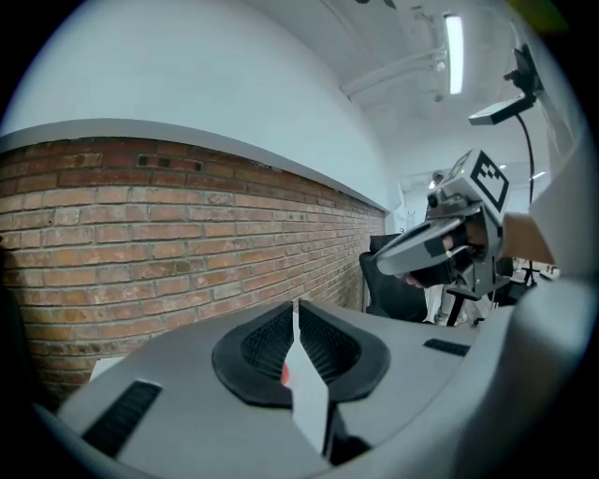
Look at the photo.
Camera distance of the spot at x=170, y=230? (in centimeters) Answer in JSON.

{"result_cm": 35.2}

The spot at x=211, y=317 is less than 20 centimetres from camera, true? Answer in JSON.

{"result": false}

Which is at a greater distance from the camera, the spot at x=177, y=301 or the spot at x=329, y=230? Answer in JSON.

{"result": "spot at x=329, y=230"}

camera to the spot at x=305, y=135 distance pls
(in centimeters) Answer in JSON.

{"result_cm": 62.9}

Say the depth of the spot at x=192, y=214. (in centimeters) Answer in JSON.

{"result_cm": 40.2}

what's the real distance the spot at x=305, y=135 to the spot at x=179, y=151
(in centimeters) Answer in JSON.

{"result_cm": 57.1}

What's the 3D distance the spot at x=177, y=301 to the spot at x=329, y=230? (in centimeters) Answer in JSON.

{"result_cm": 93.7}

